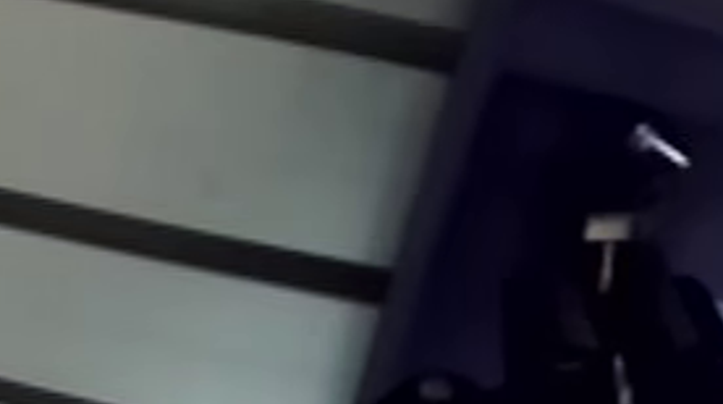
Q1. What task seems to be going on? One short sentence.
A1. The robot seems to be picking small metal parts from a dark container.

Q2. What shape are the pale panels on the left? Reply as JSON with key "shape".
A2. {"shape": "rectangular"}

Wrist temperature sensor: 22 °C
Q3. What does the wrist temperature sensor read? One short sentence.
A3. The wrist temperature sensor reads 22 °C.

Q4. Range to the surface at 276,190? Reply in plain English.
A4. It's 0.19m away.

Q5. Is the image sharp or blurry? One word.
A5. Blurry

Q6. What's the camera's distance to the surface at 35,53? Reply in plain English.
A6. Its depth is about 0.17m.

Q7. How far into the scene is the bolt at 609,237, counting from the camera? Reply in plain English.
A7. Maybe 0.17m.

